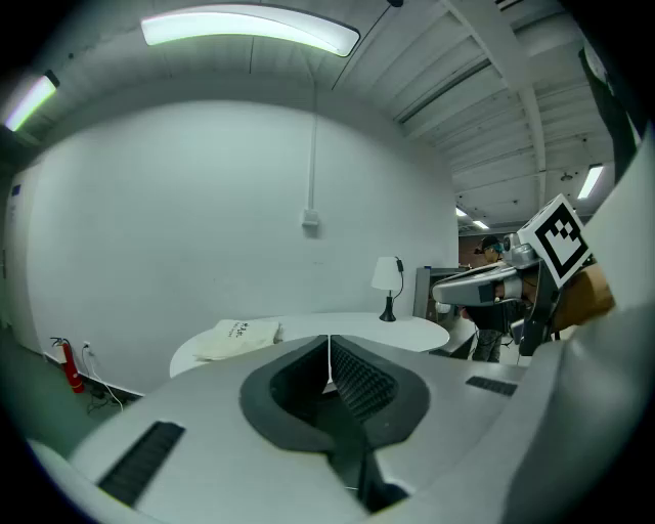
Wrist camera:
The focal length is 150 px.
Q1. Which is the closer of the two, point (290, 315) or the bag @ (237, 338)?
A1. bag @ (237, 338)

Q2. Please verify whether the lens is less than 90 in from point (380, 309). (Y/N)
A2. Y

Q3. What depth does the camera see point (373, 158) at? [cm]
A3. 108.1

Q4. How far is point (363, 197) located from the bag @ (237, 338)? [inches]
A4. 43.1

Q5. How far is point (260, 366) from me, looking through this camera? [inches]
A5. 2.4

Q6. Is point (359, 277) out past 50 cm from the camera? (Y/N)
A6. Y

